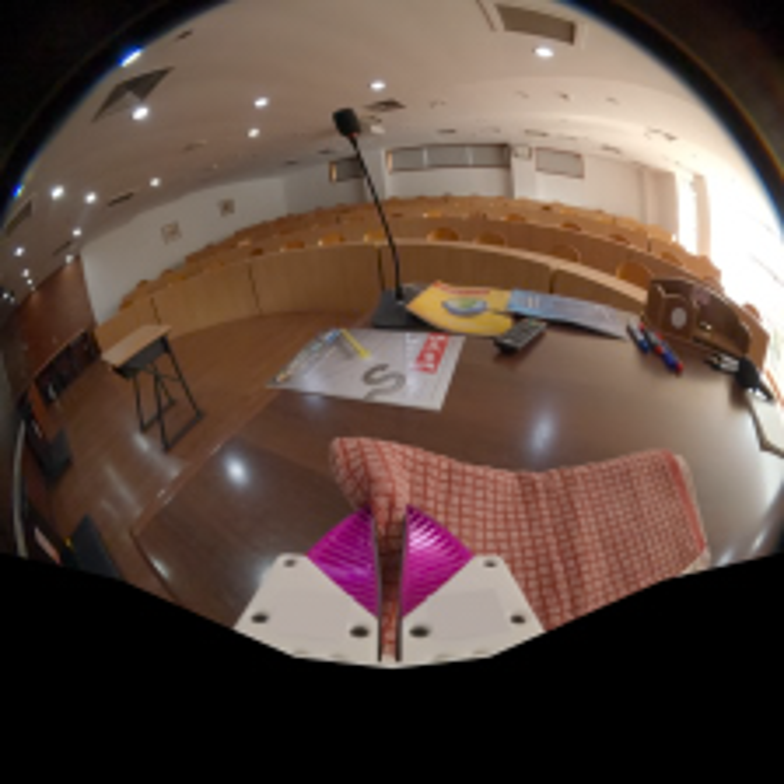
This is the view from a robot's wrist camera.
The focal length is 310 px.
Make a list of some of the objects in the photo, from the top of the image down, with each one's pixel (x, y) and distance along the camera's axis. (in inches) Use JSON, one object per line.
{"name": "black gooseneck microphone", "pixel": [390, 313], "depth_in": 23.8}
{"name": "blue booklet", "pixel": [596, 316], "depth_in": 22.3}
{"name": "black remote control", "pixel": [526, 330], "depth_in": 19.7}

